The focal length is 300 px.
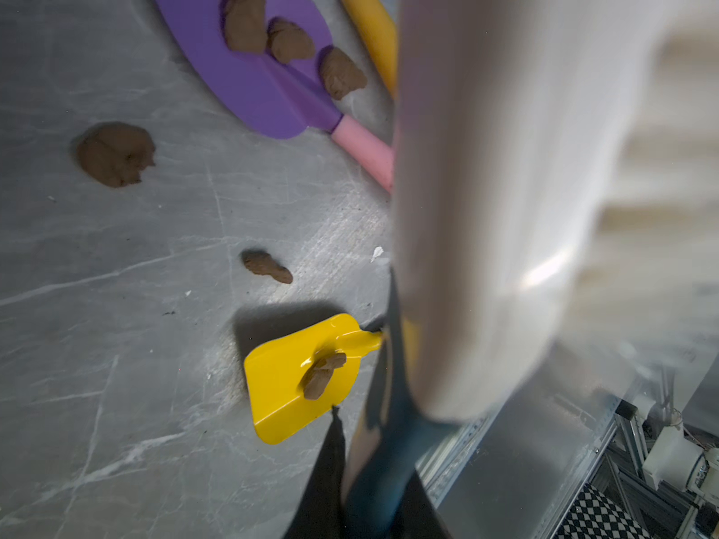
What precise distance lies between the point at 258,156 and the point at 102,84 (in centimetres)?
7.1

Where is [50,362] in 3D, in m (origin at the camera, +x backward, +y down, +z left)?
(-0.155, 0.044, 0.154)

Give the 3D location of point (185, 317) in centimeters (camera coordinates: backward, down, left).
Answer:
(-17.9, 2.6, 10.1)

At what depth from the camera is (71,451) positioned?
16.9 cm

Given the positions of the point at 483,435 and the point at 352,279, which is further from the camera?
the point at 483,435

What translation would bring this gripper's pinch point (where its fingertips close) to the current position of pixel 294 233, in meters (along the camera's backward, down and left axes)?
(-0.101, -0.071, 0.045)

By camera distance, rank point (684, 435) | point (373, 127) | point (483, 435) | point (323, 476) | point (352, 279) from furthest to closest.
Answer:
point (684, 435)
point (483, 435)
point (352, 279)
point (373, 127)
point (323, 476)

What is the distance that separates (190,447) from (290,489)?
0.093 metres

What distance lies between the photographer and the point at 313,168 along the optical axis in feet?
0.635

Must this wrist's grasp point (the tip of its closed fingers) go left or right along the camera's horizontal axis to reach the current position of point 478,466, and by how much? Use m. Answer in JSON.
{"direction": "right", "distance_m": 0.151}

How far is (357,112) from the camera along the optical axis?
199 mm

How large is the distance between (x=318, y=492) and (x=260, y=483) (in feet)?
0.700

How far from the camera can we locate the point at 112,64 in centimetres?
13.8

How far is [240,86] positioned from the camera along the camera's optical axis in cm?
15.8

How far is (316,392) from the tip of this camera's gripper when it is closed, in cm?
13.0

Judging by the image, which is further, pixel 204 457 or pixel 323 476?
pixel 204 457

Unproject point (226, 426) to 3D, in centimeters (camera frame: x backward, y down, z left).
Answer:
(-20.9, 9.9, 9.0)

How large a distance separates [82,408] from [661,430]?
111.0 cm

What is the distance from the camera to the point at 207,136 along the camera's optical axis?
162 mm

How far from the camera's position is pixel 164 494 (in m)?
0.200

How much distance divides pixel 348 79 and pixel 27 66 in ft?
0.473

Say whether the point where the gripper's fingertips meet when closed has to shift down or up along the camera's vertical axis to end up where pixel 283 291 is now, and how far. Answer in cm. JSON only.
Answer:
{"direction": "up", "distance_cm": 3.5}

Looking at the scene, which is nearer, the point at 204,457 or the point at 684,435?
the point at 204,457

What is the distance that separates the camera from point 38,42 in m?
0.126

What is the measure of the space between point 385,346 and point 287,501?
9.81 inches

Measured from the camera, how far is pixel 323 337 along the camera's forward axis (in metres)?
0.219

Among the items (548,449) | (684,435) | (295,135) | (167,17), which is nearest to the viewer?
(167,17)
